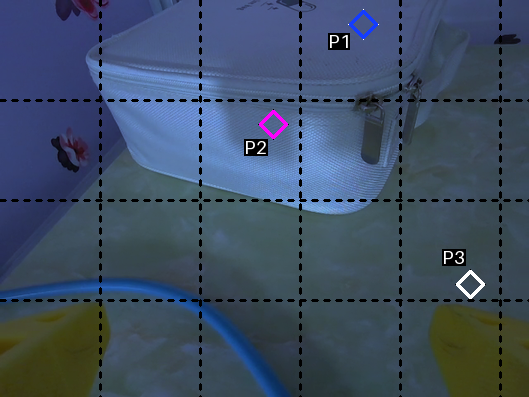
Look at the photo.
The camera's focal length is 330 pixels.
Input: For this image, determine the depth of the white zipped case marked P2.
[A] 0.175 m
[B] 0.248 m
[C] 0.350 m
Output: [A] 0.175 m
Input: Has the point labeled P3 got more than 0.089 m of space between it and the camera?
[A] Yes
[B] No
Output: [A] Yes
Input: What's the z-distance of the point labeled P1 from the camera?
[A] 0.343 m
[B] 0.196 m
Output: [B] 0.196 m
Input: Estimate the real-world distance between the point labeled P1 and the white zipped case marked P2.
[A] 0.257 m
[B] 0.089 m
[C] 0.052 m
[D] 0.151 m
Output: [B] 0.089 m
